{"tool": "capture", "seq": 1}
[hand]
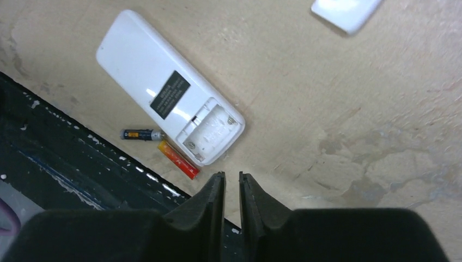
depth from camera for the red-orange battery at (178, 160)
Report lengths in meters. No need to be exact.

~0.20 metres.

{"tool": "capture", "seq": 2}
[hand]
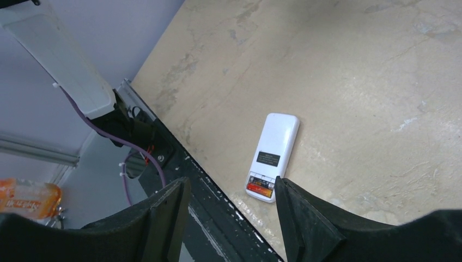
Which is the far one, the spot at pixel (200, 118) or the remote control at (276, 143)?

The spot at pixel (200, 118).

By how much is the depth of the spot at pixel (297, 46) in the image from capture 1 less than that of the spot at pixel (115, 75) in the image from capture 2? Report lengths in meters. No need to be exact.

0.55 metres.

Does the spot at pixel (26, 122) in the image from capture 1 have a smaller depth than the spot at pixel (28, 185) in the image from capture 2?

Yes.

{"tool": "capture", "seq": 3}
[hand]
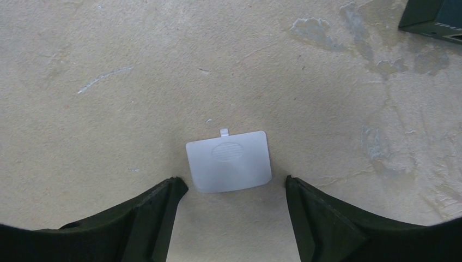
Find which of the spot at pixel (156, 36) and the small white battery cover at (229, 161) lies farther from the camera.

The small white battery cover at (229, 161).

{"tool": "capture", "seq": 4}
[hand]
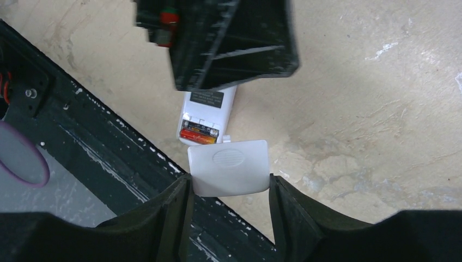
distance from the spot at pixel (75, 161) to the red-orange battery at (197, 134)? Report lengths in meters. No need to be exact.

~0.19 metres.

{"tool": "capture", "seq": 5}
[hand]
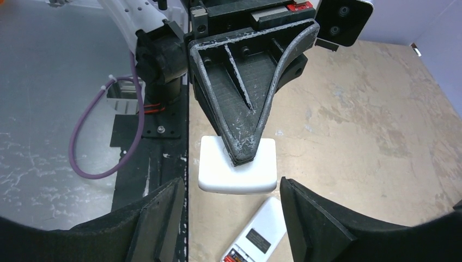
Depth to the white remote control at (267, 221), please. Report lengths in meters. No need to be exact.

~0.37 metres.

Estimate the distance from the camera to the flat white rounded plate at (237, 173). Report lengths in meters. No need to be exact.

~0.14 metres.

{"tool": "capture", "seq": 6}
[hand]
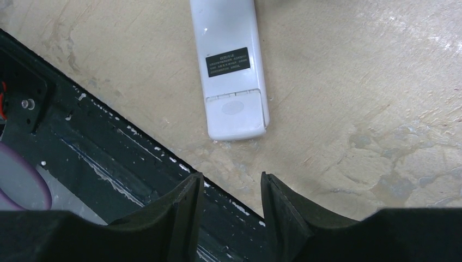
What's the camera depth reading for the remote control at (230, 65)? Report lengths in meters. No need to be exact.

~0.19 metres.

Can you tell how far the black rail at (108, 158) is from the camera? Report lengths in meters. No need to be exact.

~0.26 metres.

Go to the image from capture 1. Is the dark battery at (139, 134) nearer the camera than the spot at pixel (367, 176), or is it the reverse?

The spot at pixel (367, 176).

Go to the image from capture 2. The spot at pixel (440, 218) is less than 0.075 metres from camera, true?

Yes.

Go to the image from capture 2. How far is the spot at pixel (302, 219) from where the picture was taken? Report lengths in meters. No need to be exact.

~0.09 metres.

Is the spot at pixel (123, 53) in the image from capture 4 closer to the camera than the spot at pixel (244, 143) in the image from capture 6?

No.

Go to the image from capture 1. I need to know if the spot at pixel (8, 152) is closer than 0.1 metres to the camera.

No.

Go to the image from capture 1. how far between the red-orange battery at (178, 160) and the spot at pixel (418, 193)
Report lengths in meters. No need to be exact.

~0.19 metres.

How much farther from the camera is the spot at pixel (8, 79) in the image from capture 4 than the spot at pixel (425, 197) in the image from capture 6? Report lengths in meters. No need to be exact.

0.15 metres.

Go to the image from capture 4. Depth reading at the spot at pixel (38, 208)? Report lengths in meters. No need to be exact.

~0.35 metres.

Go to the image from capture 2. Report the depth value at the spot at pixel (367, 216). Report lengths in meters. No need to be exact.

~0.28 metres.

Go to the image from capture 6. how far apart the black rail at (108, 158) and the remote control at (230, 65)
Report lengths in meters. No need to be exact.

~0.17 metres.

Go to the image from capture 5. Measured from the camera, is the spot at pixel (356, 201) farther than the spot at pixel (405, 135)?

No.

